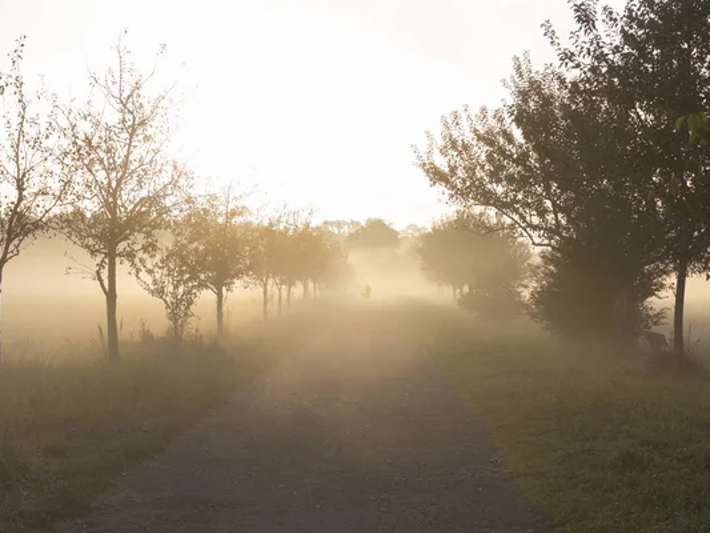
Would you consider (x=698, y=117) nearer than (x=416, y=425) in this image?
Yes

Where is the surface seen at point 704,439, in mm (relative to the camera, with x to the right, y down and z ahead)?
(6297, 3113, 10560)

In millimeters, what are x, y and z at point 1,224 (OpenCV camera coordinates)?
(-8074, -959, 13705)

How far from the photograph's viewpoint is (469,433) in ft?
42.8

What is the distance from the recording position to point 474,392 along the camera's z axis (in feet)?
57.3

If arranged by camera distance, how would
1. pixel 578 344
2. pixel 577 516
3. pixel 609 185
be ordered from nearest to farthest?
pixel 577 516 < pixel 609 185 < pixel 578 344

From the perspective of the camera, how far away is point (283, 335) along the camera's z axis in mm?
32488

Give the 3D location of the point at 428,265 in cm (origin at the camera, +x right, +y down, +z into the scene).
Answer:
(874, -8, 7034)

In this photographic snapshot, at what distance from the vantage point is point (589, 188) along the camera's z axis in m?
20.5

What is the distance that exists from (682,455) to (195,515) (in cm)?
778

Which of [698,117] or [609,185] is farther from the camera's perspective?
[609,185]

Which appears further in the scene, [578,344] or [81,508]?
[578,344]

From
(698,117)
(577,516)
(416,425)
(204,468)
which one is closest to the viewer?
(698,117)

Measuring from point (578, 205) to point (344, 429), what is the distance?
13436 mm

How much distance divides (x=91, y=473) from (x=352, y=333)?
27032 mm

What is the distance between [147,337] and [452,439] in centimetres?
1540

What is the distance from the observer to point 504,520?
813 cm

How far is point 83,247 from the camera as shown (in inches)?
723

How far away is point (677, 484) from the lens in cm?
825

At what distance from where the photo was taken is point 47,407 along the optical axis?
13.2 meters

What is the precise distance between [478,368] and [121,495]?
14458 mm

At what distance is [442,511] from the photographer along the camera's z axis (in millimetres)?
8532

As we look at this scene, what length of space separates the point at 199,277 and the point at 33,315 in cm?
3634
